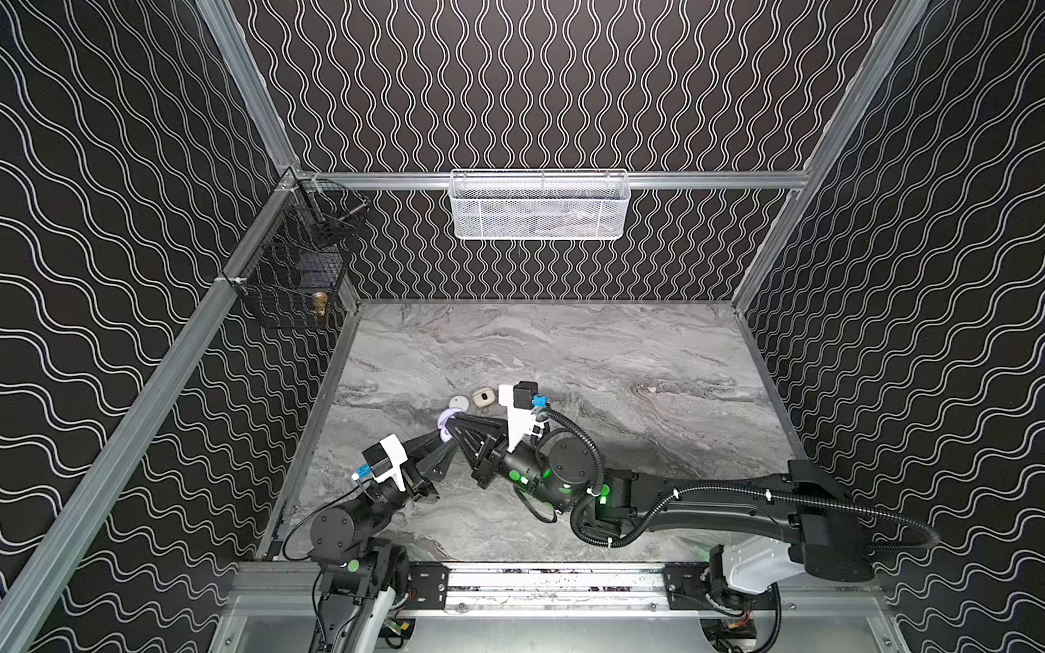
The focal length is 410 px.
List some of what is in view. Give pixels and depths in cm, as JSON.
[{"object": "aluminium front rail", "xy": [478, 591], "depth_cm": 76.7}, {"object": "brass object in basket", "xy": [319, 297], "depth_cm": 83.7}]
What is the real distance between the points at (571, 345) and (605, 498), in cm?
63.7
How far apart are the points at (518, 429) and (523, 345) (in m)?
0.60
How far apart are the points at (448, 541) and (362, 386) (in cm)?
45.3
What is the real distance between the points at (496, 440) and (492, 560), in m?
0.39
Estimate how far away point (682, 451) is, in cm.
93.7
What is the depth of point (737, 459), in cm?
92.4
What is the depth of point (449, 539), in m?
0.82
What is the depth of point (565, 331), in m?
1.17
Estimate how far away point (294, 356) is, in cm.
97.2
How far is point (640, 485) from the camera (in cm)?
52.2
